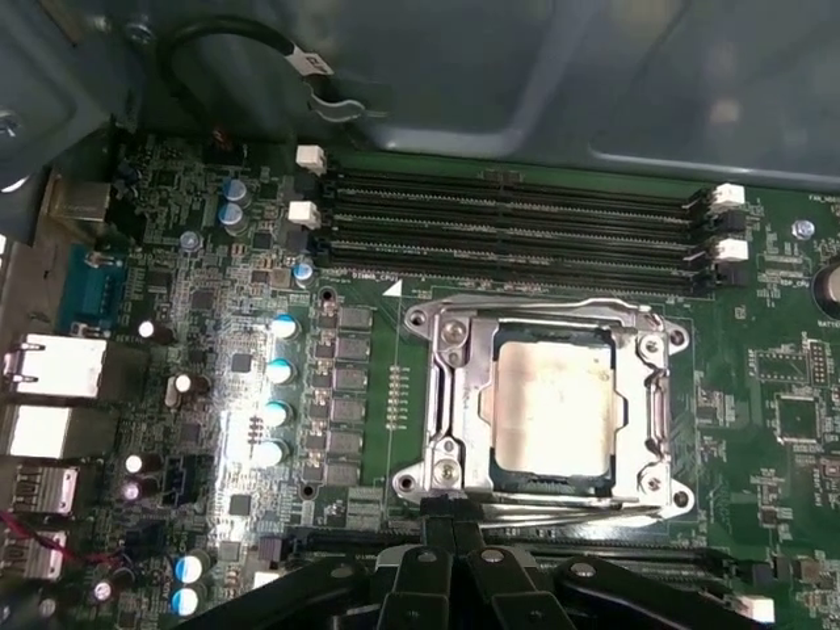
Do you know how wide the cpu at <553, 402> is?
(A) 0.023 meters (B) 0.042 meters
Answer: B
